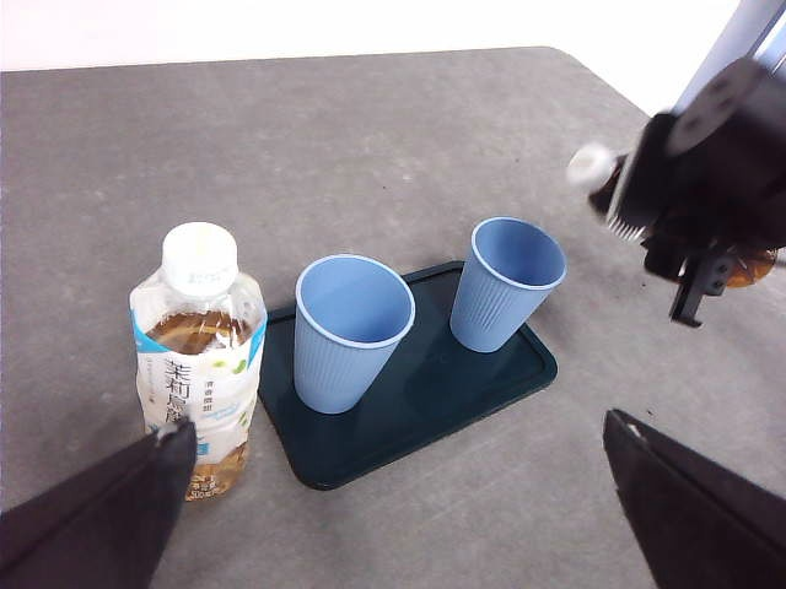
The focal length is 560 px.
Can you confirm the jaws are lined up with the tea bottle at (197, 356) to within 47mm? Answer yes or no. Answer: no
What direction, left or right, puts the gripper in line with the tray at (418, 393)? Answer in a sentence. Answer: In this image, the tray at (418, 393) sits on the gripper's right.
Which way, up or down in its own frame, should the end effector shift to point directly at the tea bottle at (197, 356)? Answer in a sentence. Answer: To aim directly at the tea bottle at (197, 356), the end effector must shift, in its own frame, down.
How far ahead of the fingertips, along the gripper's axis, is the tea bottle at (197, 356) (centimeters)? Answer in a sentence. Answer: The along-axis distance from the fingertips to the tea bottle at (197, 356) works out to 12.7cm.
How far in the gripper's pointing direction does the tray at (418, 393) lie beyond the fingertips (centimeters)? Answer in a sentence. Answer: Measured along the approach axis, the fingertips are short of the tray at (418, 393) by 31.7cm.
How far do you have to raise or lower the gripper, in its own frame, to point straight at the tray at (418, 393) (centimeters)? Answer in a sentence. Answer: In the gripper's frame, the vertical correction needed to align with the tray at (418, 393) is 17.7cm down.
